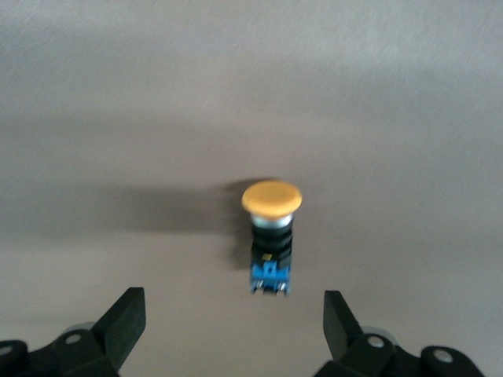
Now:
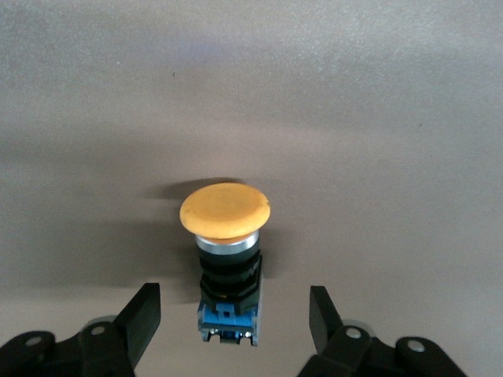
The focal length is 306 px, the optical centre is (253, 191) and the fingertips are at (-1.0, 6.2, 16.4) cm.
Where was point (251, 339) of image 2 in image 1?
[285, 291]
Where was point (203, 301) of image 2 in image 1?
[254, 261]
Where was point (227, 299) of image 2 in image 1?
[270, 260]
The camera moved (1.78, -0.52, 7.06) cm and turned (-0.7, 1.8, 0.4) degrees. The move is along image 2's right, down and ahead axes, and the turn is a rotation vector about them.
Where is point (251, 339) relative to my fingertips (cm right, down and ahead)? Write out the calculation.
Same point in image 1: (285, 291)
Lens distortion: small
Corrected for the turn = (285, 291) rotated by (0.7, -1.8, -0.4) degrees = (276, 286)
Shift in y = 286 - 339 = -53 px
Pixels from centre = 286 - 191 = 95 px
Depth = (focal length × move down - pixels from centre × move ahead) / shift = (306 × (-0.52) - 95 × 7.06) / (-53) = (-159.12 - 670.7) / (-53) = -829.82 / (-53) = 15.7 cm
Right of the camera = (x - centre x) × depth / focal length = (251 - 253) × 15.7 / 306 = -0.1 cm
Down from the camera = (y - centre y) × depth / focal length = (339 - 191) × 15.7 / 306 = 7.6 cm
Offset = (right, down, depth) - fingertips = (-0.1, 7.6, 15.7) - (-1.0, 6.2, 16.4) = (0.9, 1.4, -0.7) cm
Between the fingers? maybe
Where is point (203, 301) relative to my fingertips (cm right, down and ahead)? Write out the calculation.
Same point in image 1: (254, 261)
Lens distortion: small
Corrected for the turn = (254, 261) rotated by (0.7, -1.8, -0.4) degrees = (245, 257)
Shift in y = 257 - 301 = -44 px
Pixels from centre = 257 - 191 = 66 px
Depth = (focal length × move down - pixels from centre × move ahead) / shift = (306 × (-0.52) - 66 × 7.06) / (-44) = (-159.12 - 465.96) / (-44) = -625.08 / (-44) = 14.2 cm
Right of the camera = (x - centre x) × depth / focal length = (203 - 253) × 14.2 / 306 = -2.3 cm
Down from the camera = (y - centre y) × depth / focal length = (301 - 191) × 14.2 / 306 = 5.1 cm
Offset = (right, down, depth) - fingertips = (-2.3, 5.1, 14.2) - (-1.0, 6.2, 16.4) = (-1.3, -1.1, -2.2) cm
Between the fingers? maybe
